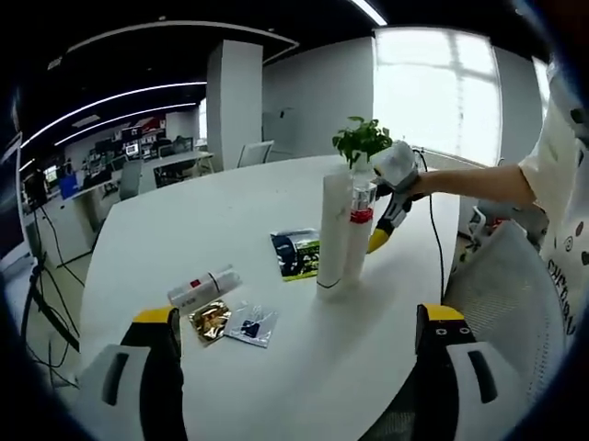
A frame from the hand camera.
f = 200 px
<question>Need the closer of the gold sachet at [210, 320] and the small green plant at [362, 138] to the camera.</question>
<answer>The gold sachet is closer to the camera.</answer>
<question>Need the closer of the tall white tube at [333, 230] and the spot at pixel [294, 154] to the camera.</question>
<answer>The tall white tube at [333, 230] is closer to the camera.</answer>
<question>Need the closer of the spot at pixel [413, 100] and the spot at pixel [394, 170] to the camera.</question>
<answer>The spot at pixel [394, 170] is closer to the camera.</answer>
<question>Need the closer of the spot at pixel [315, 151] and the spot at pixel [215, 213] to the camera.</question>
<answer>The spot at pixel [215, 213] is closer to the camera.</answer>
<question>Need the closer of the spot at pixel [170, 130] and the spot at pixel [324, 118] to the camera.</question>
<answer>The spot at pixel [324, 118] is closer to the camera.</answer>
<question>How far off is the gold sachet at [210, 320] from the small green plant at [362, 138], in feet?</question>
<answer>Somewhere around 3.4 feet.</answer>
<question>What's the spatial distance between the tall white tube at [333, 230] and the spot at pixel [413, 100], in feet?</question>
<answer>About 8.3 feet apart.</answer>
